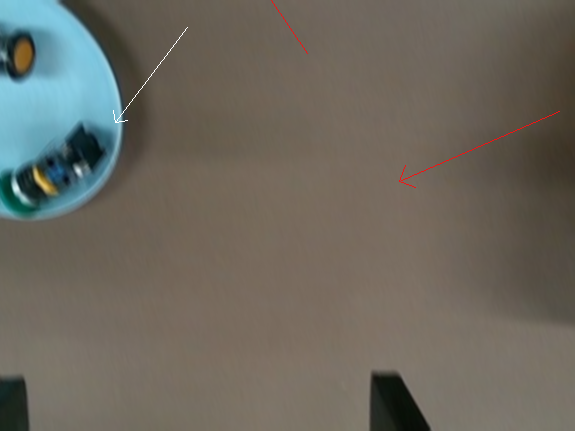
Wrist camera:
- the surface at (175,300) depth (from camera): 19.4 inches
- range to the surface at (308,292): 18.9 inches
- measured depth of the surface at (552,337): 19.1 inches
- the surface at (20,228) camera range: 18.4 inches
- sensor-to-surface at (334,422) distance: 21.6 inches
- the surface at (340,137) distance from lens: 16.2 inches
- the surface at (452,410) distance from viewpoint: 20.9 inches
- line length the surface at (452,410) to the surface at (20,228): 15.9 inches
